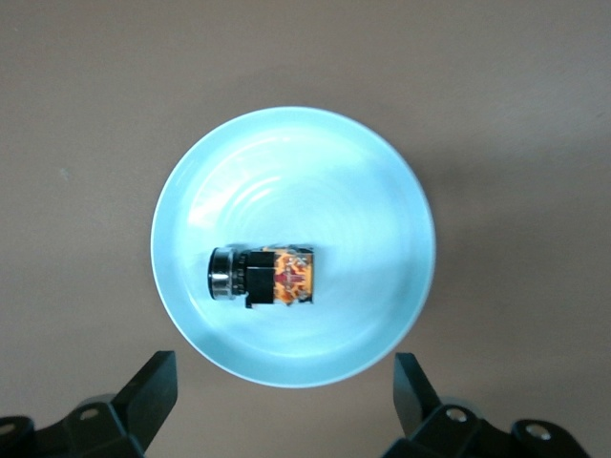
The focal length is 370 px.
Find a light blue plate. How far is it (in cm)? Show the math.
Position in the image: (287, 176)
Edges: (151, 247), (433, 247)
Apparent size = 433 − 151 = 282 px
Physical size ≈ 18.4 cm
Depth = focal length × physical size ÷ apparent size = 370 × 18.4 ÷ 282 = 24.1 cm
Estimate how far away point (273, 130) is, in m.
0.239
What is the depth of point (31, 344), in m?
0.272
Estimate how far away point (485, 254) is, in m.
0.253
